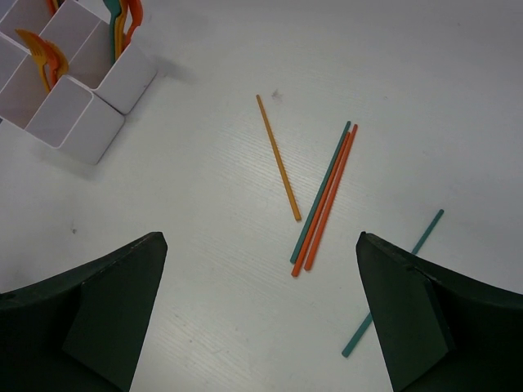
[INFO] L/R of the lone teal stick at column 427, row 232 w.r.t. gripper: Right.
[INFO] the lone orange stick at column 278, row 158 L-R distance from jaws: Right 2.3 centimetres.
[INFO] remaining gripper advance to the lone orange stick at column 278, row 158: 22.3 centimetres.
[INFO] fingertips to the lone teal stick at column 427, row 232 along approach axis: 11.3 centimetres.
